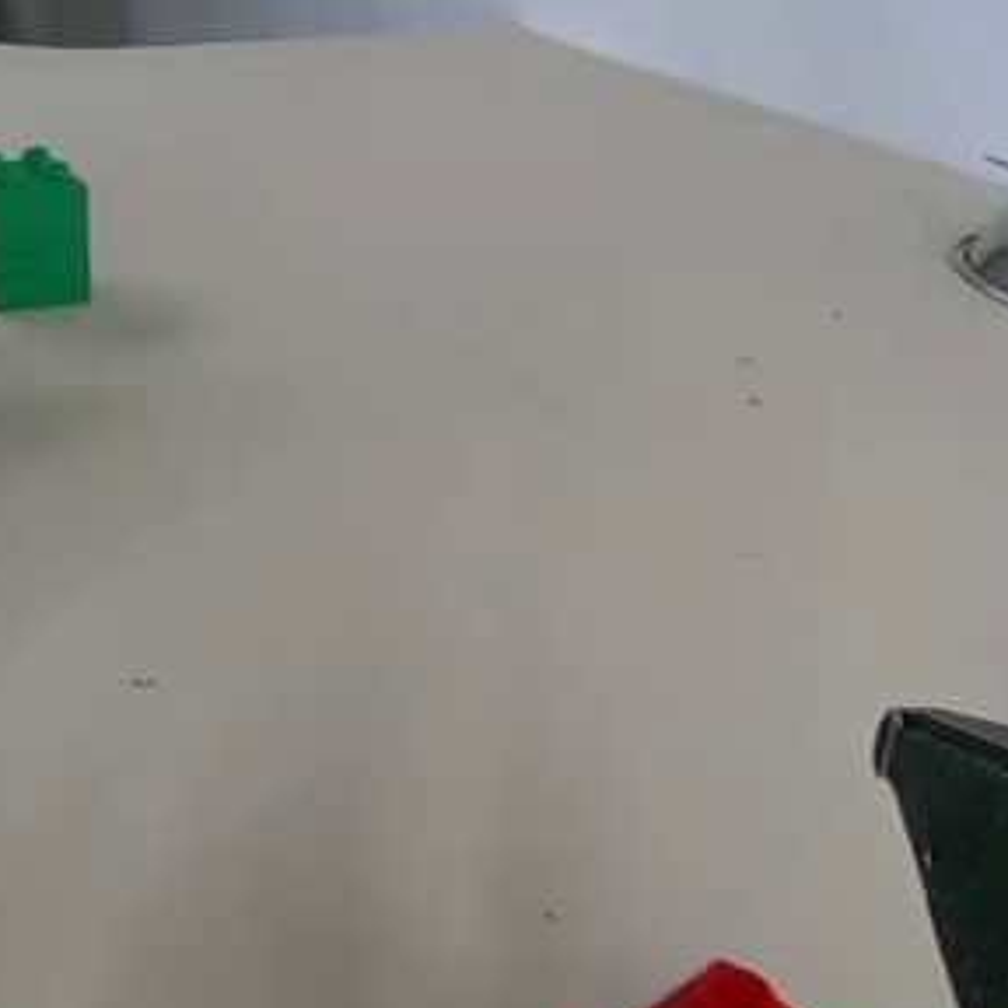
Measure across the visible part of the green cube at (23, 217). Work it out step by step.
Physical size ≈ 4.5 cm
Endpoints: (19, 160), (30, 306)
Apparent size = √((30 - 19)² + (306 - 160)²) = 146 px
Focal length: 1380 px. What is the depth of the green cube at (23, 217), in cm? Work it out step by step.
Distance = focal length · physical size / apparent size = 1380 · 4.5 / 146 = 42.5 cm
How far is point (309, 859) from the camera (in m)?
0.242
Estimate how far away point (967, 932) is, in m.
0.091
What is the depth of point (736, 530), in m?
0.353
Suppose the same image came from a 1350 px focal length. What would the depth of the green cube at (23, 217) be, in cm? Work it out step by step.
Distance = focal length · physical size / apparent size = 1350 · 4.5 / 146 = 41.6 cm
